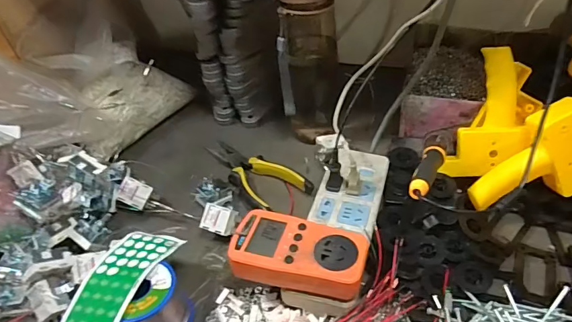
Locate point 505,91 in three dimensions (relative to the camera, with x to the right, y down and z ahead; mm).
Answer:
(266, -84, 485)

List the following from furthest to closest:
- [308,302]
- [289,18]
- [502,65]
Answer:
[289,18]
[502,65]
[308,302]

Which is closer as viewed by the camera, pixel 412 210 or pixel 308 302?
pixel 308 302

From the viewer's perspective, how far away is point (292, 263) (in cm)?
38.8

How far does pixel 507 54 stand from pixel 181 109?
0.51 meters

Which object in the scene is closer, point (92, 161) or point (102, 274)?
point (102, 274)

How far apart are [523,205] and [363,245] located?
243mm

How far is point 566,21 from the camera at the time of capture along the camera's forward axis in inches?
23.88

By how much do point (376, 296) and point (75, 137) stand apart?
449 millimetres

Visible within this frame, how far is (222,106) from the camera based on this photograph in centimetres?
68.9

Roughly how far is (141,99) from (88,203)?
0.646 feet

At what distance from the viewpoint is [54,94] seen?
609 mm

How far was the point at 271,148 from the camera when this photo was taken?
635 millimetres

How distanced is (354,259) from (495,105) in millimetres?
273

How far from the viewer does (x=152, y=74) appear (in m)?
0.70

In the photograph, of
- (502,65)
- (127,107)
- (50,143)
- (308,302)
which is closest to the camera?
(308,302)

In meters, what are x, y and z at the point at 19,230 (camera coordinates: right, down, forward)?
(-0.293, 0.079, 0.515)

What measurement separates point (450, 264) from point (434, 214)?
0.06 metres

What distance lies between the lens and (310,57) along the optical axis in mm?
569

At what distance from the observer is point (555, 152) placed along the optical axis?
443 mm

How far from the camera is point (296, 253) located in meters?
0.40

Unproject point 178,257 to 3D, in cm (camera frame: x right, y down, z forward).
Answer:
(-11.9, 11.1, 49.7)

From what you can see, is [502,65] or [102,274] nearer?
[102,274]
